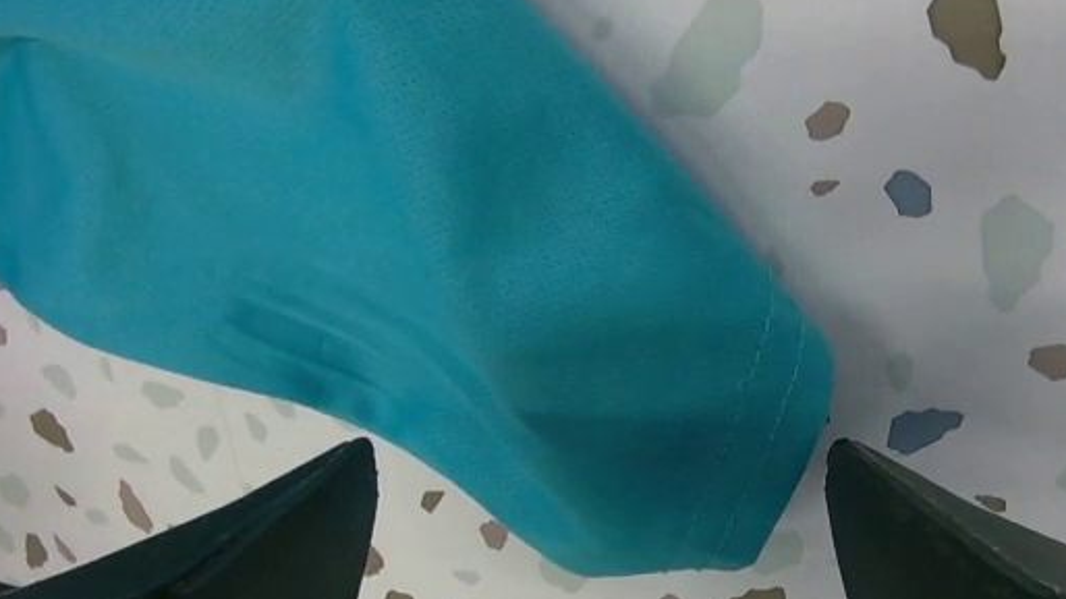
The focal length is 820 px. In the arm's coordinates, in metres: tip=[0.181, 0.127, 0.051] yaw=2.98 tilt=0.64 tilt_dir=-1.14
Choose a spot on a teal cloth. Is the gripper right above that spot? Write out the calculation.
Teal cloth: at (262, 135)
Going straight down, the gripper lands at: (629, 426)
Offset right in the image ≈ -0.086 m
Offset up in the image ≈ 0.053 m
Image right, in the arm's axes = (cos(yaw), sin(yaw)) = (cos(2.98), sin(2.98)) = (-0.987, 0.161)
Image up, in the arm's axes = (-sin(yaw), cos(yaw)) = (-0.161, -0.987)
Move = offset right × image right + offset up × image up = -0.086 × (-0.987, 0.161) + 0.053 × (-0.161, -0.987) = (0.076, -0.066) m
Goal = tip + move = (0.181, 0.127) + (0.076, -0.066) = (0.257, 0.061) m
Distance to move = √(0.076² + (-0.066)²) = 0.101 m
Lined up (within 0.02 m)? 0.101 ≥ 0.02, so no
